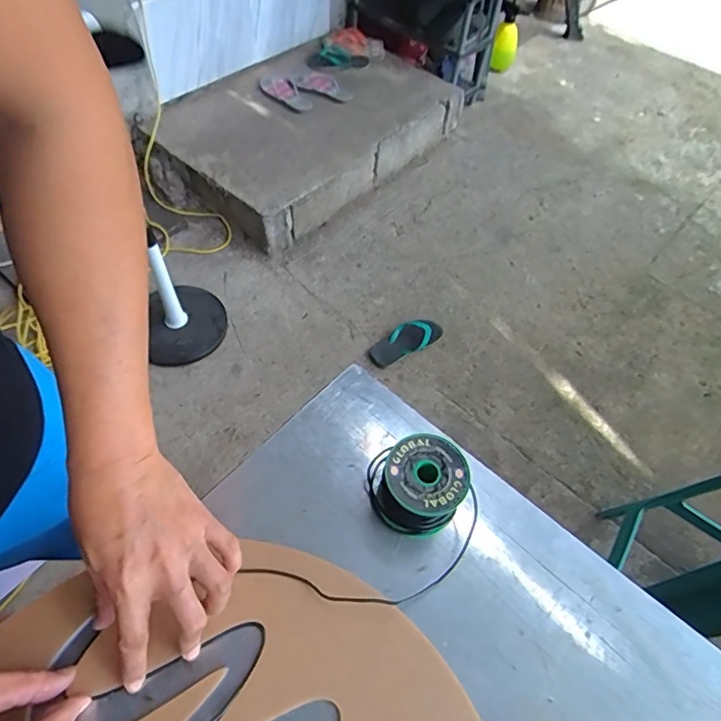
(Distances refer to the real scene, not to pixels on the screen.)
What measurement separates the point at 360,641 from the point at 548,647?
0.509 ft

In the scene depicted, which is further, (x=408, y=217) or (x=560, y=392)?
(x=408, y=217)

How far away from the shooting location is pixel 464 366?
1.490 meters

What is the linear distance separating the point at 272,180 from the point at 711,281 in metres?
1.542

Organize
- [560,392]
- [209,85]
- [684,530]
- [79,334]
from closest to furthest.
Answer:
[79,334], [684,530], [560,392], [209,85]

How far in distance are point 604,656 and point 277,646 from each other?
0.265 m

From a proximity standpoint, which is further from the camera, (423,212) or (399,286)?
(423,212)

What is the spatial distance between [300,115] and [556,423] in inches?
50.92

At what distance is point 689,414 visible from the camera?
1.489 metres

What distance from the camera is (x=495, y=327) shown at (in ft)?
5.227

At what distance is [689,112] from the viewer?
2328 mm

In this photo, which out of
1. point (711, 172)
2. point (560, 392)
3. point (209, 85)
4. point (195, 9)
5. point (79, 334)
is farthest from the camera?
point (711, 172)

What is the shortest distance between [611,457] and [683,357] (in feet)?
1.534

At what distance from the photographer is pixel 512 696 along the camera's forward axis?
40.5 cm

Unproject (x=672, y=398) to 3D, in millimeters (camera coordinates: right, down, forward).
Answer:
(909, 110, 1520)

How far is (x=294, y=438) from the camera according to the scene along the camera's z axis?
512mm

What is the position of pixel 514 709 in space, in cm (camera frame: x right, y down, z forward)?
(11.8, 26.8, 40.1)

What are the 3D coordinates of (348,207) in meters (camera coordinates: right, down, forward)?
(-0.040, -0.523, 1.780)

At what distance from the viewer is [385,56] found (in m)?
1.935

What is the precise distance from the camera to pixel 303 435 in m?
0.515

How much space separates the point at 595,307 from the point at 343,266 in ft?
2.681

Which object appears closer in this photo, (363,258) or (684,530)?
(684,530)

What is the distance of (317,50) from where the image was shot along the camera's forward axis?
1955mm
